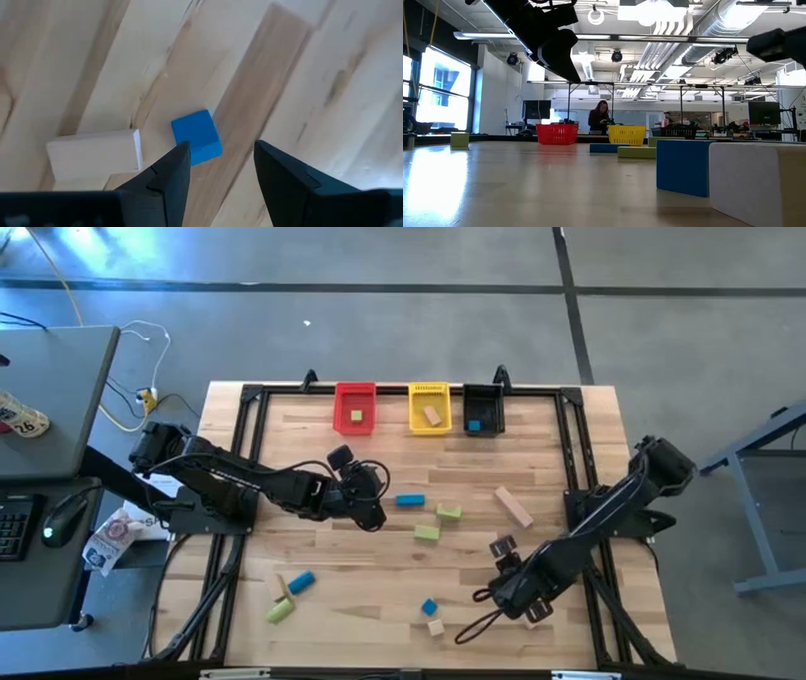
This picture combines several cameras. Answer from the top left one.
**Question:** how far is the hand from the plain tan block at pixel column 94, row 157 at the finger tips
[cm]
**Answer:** Roughly 10.9 cm.

